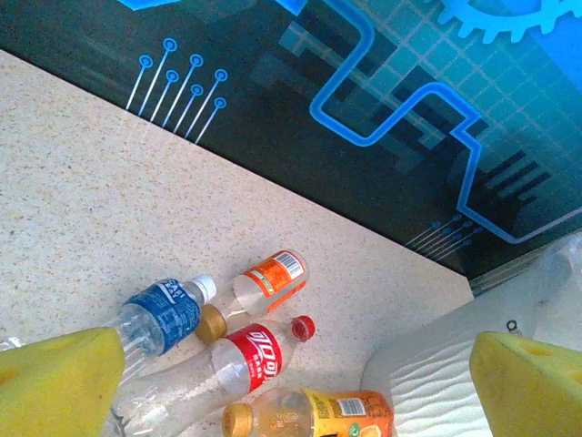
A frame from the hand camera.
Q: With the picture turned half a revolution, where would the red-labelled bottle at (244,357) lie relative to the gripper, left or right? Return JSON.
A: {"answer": "right"}
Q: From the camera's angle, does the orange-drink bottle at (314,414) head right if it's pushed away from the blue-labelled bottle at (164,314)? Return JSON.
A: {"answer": "yes"}
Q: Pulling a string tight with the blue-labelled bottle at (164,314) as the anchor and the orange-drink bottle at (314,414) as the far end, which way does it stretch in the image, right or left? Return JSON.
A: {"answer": "right"}
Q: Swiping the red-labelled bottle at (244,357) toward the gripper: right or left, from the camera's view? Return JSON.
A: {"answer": "right"}
